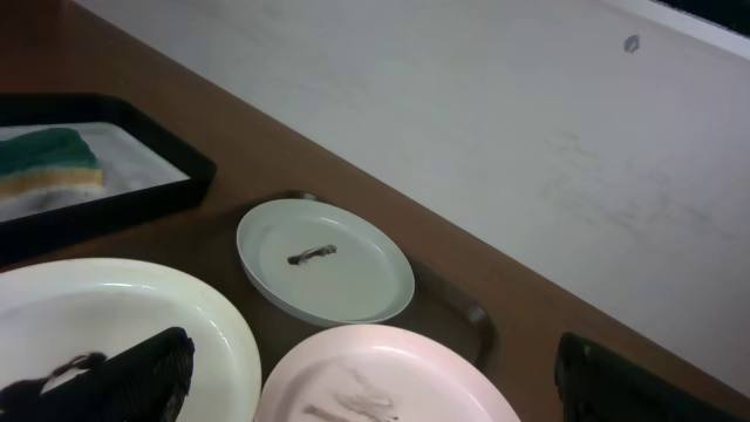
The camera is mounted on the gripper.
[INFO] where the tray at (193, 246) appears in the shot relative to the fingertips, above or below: above
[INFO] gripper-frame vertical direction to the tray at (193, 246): down
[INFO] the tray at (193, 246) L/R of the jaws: left
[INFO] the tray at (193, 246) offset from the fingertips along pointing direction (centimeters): 23
